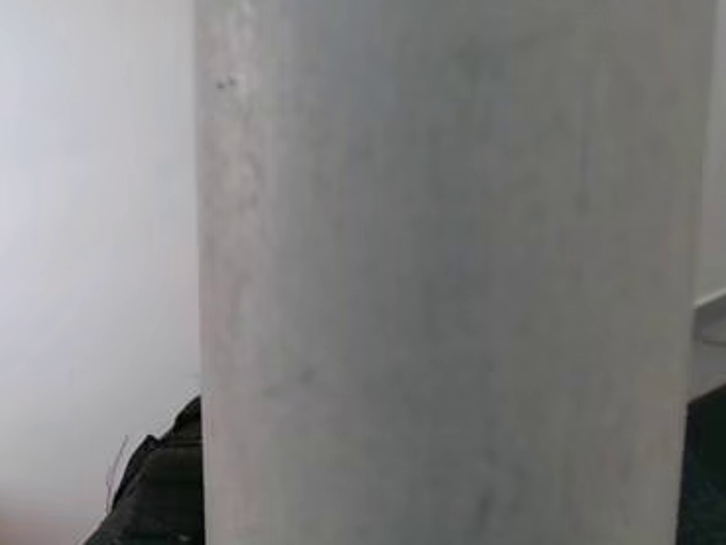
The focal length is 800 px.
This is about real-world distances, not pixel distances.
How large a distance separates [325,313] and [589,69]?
0.024m

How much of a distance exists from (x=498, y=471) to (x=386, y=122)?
0.94 inches

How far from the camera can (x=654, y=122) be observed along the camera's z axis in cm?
5.6

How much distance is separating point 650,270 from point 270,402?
2.8 cm

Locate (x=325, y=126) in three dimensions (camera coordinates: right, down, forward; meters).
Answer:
(-0.003, -0.009, 0.053)

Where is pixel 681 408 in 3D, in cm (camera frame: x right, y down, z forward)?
(2.4, 1.0, 5.9)

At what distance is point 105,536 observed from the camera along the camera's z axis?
0.067 meters

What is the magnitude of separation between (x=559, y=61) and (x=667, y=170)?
0.037ft

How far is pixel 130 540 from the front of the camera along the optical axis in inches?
2.54

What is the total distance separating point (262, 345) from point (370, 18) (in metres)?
0.023

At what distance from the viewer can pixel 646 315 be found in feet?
0.183

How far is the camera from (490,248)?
5.2 cm

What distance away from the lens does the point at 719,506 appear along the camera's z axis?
71mm

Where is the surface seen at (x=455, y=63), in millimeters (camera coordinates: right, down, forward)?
(6, -13, 52)

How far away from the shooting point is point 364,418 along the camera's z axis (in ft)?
0.171

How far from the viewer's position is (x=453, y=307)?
2.03 inches

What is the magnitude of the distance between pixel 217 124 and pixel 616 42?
0.091 ft

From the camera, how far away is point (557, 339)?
0.173 feet
